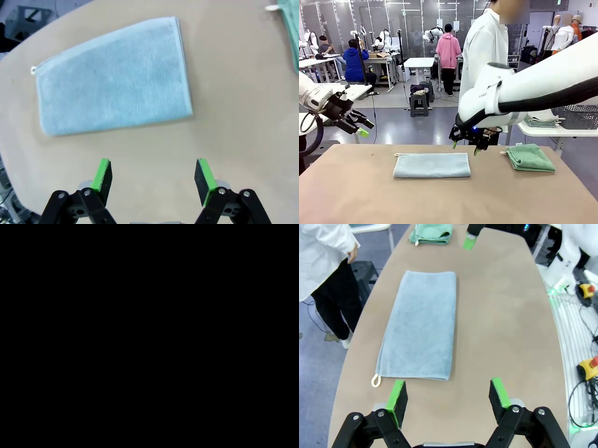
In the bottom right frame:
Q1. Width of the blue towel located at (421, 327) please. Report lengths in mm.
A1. 180 mm

